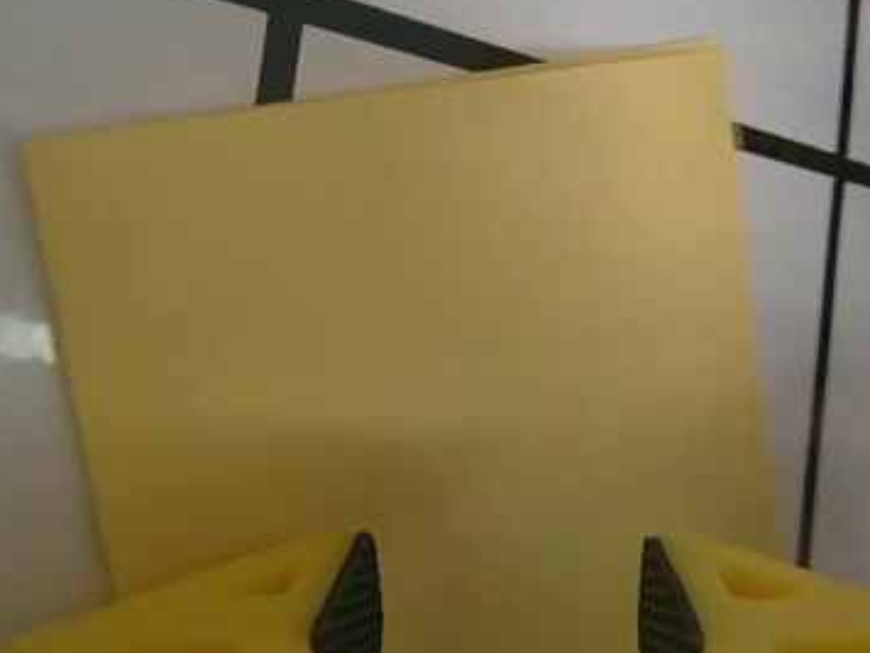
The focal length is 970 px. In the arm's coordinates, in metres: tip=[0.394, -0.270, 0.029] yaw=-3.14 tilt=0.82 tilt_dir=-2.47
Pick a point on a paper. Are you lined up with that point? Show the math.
Paper: pixel (406, 297)
Where the gripper would land if it went straight down: (404, 533)
Offset right in the picture: about 0.000 m
Offset up in the picture: about 0.026 m
Picture right, in the arm's axes = (cos(yaw), sin(yaw)) = (cos(-3.14), sin(-3.14)) = (-1.000, -0.002)
Picture up, in the arm's axes = (-sin(yaw), cos(yaw)) = (0.002, -1.000)
Move = offset right * picture right + offset up * picture up = 0.000 * (-1.000, -0.002) + 0.026 * (0.002, -1.000) = (0.000, -0.026) m
Goal = tip + move = (0.394, -0.270) + (0.000, -0.026) = (0.394, -0.296) m
Length of the move = sqrt(0.000^2 + (-0.026)^2) = 0.026 m
Lined up (within 0.02 m)? 0.026 >= 0.02, so no
